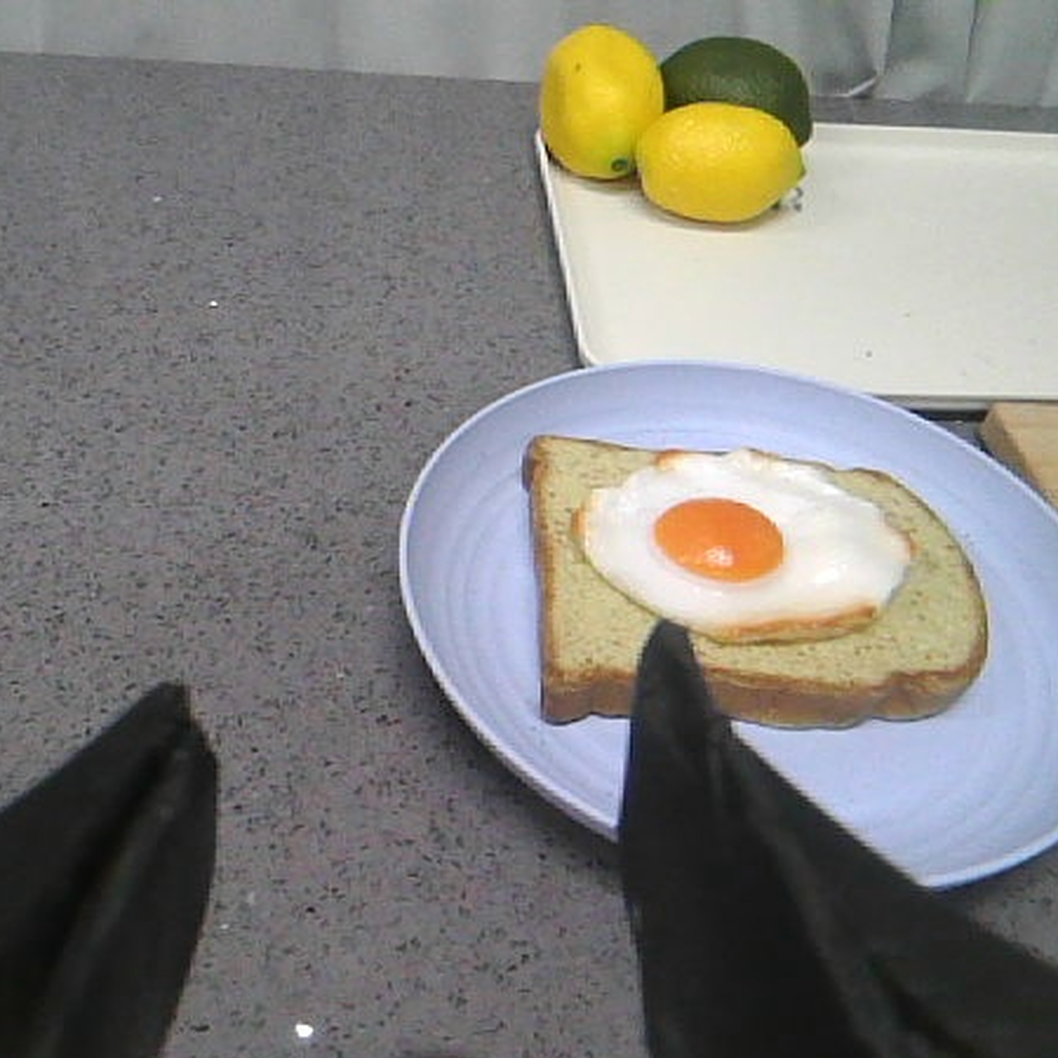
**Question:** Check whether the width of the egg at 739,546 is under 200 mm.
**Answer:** Yes

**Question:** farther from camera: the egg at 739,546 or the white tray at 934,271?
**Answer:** The white tray

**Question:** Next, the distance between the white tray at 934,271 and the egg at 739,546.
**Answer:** 290 mm

